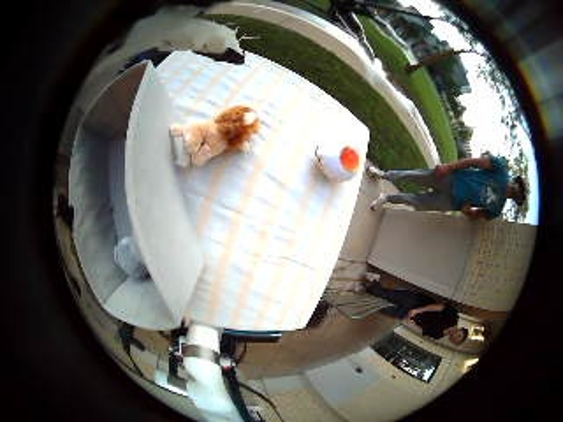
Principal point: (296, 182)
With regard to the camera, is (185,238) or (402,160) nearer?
(185,238)

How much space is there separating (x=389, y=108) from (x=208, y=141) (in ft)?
8.998

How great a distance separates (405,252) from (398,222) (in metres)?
0.372

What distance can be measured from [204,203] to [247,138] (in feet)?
0.477

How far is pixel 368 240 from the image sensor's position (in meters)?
1.457

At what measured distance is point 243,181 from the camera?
25.3 cm

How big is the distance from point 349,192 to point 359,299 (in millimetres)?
609

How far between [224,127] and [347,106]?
1.670 m

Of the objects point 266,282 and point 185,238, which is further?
point 266,282

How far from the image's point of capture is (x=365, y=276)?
143.0 cm

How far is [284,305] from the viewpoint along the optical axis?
285mm

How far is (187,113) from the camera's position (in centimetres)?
20.1

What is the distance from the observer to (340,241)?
0.348 m

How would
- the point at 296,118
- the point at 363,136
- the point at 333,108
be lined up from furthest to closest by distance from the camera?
1. the point at 363,136
2. the point at 333,108
3. the point at 296,118

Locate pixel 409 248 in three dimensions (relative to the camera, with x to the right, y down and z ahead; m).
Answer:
(1.259, 0.584, 1.071)

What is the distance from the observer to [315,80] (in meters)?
1.166

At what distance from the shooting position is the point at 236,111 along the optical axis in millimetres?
182

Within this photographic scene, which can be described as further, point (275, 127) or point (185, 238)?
point (275, 127)

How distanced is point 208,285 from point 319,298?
303 millimetres

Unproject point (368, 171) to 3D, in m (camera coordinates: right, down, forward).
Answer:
(0.888, -0.278, 1.417)

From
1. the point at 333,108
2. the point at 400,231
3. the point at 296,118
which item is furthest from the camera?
the point at 400,231

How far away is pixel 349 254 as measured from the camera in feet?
4.391

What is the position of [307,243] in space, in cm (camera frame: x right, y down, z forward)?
(3.3, 11.7, 30.7)
